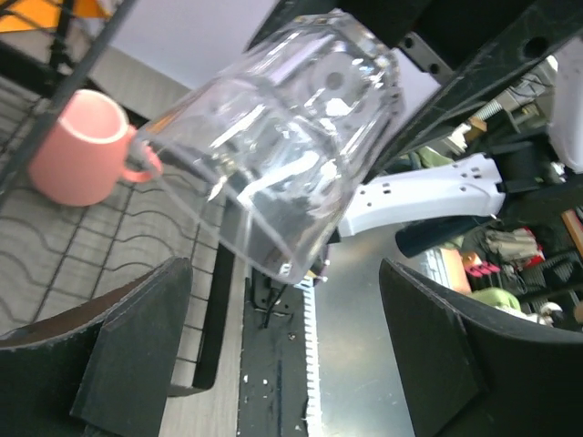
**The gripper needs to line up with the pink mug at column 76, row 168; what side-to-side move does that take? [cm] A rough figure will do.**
20 left

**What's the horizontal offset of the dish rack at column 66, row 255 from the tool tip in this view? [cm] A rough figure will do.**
22 left

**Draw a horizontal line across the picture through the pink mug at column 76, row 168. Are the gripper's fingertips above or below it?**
below

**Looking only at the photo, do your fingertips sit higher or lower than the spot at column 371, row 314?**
higher

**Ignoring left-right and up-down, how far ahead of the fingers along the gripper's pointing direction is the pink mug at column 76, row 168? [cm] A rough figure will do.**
17

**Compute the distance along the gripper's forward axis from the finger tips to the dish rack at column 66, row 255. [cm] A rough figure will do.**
12

